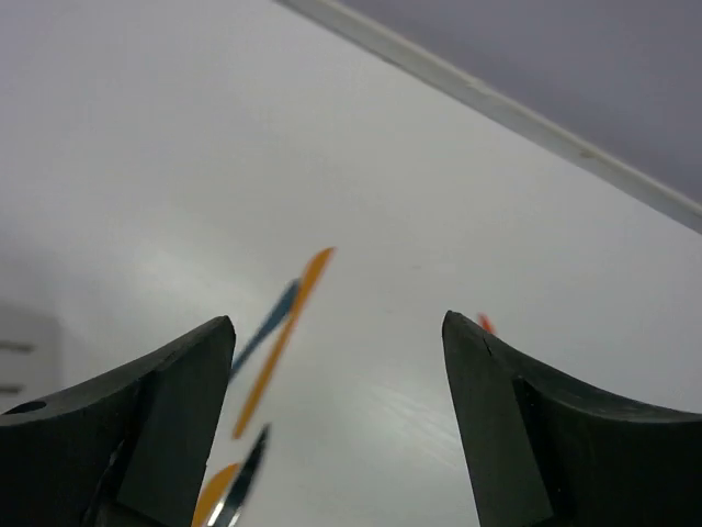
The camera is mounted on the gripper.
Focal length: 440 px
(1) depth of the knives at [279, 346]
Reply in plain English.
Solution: Approximately 38.7cm.
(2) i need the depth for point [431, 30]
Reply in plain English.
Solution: It's roughly 49.9cm from the lens.
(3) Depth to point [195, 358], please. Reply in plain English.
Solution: Roughly 11.4cm from the viewpoint.
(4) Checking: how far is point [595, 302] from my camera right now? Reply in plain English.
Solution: It's 42.4cm away.
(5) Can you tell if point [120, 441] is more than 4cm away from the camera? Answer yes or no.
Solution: Yes
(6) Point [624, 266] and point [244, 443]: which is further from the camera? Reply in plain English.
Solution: Probably point [624, 266].
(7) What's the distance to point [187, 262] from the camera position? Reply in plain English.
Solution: It's 40.0cm away.
